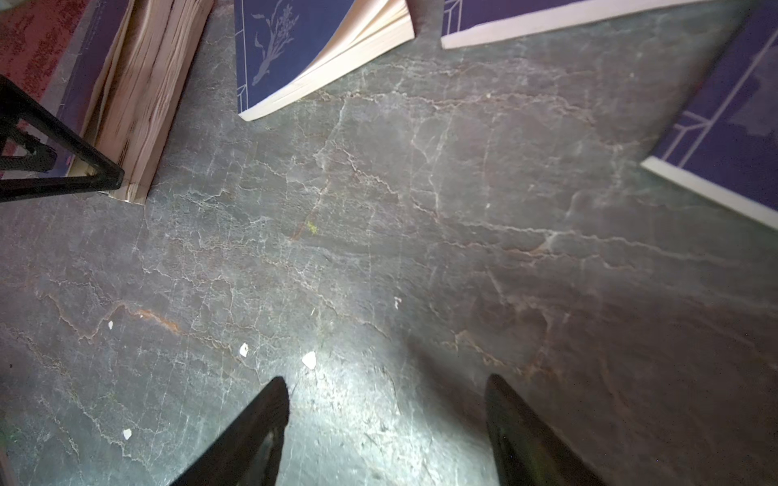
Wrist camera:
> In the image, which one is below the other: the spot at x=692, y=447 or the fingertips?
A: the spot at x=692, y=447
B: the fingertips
A
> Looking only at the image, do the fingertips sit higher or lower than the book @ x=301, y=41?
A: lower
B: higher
A
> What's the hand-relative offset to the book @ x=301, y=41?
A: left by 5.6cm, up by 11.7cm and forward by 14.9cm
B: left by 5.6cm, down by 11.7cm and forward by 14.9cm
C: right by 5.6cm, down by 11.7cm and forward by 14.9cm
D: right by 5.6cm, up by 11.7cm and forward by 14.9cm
A
